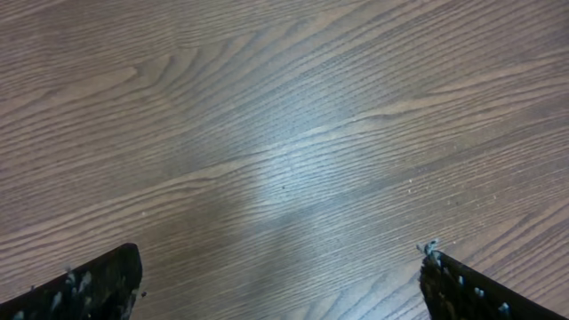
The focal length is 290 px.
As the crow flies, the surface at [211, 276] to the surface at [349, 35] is 291 mm.
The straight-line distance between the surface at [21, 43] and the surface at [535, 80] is 557 mm.
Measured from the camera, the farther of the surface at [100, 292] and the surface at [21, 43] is the surface at [21, 43].
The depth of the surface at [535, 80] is 334 mm.
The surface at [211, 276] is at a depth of 277 mm.
